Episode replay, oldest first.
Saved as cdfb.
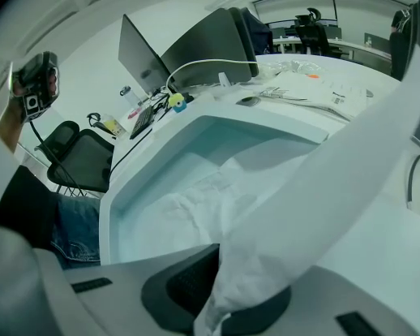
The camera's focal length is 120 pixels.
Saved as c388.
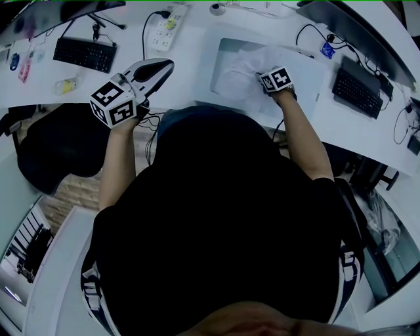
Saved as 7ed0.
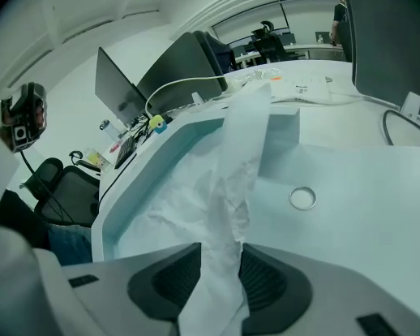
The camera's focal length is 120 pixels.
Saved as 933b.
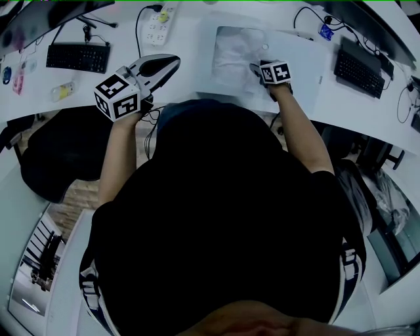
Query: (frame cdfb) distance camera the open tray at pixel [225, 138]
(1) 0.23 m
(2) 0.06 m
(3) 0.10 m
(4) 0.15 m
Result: (1)
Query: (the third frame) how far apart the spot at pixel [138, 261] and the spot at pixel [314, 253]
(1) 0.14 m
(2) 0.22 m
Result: (1)
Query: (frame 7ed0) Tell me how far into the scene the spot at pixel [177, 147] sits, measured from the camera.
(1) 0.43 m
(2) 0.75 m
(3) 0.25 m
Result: (3)
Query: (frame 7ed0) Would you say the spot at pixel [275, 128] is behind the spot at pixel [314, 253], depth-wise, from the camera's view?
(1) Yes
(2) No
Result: (1)
